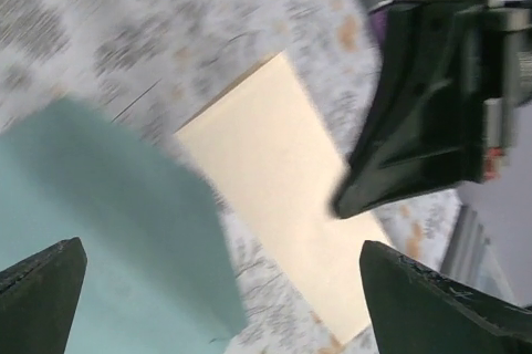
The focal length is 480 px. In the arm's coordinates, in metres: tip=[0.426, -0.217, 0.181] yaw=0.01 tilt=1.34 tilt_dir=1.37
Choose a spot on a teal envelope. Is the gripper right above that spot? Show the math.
Teal envelope: pixel (65, 180)
Where the gripper would land: (11, 309)
Offset right in the picture ~ 0.021 m
Offset up in the picture ~ 0.086 m
Picture right, in the arm's axes = (cos(yaw), sin(yaw)) = (cos(0.01), sin(0.01)) = (1.000, 0.010)
Picture up, in the arm's axes = (-sin(yaw), cos(yaw)) = (-0.010, 1.000)
Move = offset right * picture right + offset up * picture up = 0.021 * (1.000, 0.010) + 0.086 * (-0.010, 1.000) = (0.020, 0.086) m
New position = tip + move = (0.426, -0.217) + (0.020, 0.086) = (0.446, -0.131) m
Length of the move = sqrt(0.020**2 + 0.086**2) = 0.088 m
Lined up (within 0.02 m)? 0.088 >= 0.02, so no
